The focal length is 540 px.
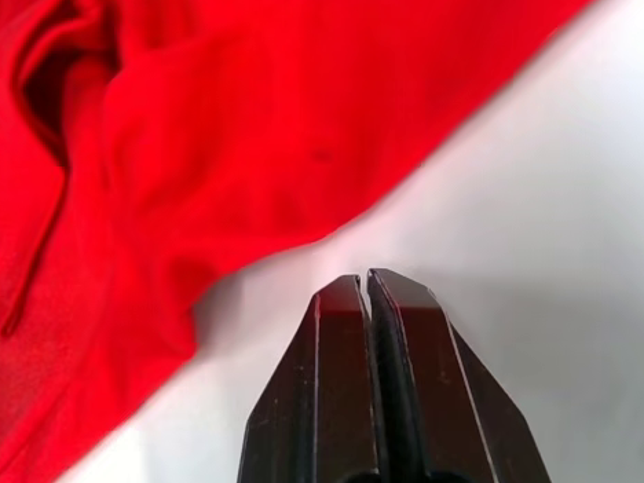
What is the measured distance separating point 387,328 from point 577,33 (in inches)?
2.34

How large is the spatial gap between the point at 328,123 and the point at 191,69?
0.037m

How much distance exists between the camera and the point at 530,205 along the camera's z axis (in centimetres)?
9.5

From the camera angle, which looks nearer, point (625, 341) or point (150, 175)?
point (625, 341)

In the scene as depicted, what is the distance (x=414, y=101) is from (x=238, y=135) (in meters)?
0.039

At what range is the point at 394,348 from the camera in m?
0.071

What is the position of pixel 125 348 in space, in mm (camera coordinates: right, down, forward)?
(-51, 28, 141)

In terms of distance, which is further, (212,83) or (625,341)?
(212,83)

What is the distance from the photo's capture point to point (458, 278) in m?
0.100

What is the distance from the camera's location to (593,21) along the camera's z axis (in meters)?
0.087

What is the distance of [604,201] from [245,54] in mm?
77

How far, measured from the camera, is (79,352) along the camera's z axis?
5.99 inches

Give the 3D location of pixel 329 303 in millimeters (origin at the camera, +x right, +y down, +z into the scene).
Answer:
(1, 9, 78)

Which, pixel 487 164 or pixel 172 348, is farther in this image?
pixel 172 348

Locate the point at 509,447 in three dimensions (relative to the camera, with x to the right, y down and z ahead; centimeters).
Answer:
(2.1, 2.3, 5.9)

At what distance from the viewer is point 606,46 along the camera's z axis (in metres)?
0.089

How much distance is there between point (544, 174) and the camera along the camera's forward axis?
0.094 meters

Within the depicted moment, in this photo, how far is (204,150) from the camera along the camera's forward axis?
11.8cm

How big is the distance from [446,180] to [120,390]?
0.103m

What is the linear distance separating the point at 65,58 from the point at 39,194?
0.041 m

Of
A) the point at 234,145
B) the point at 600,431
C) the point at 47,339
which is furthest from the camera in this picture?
the point at 47,339

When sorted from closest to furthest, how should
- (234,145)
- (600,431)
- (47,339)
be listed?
(600,431), (234,145), (47,339)

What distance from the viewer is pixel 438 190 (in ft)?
0.327
